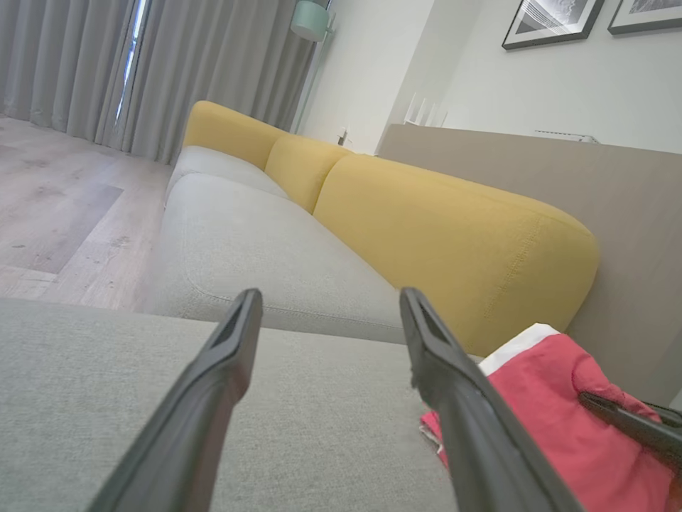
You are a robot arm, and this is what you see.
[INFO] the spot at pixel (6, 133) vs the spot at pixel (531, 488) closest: The spot at pixel (531, 488).
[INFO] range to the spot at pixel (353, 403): 32.3cm.
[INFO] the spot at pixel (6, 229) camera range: 108.8cm.
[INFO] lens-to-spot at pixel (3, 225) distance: 109.8cm.
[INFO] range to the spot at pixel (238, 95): 326.9cm.
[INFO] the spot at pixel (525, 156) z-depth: 111.3cm.
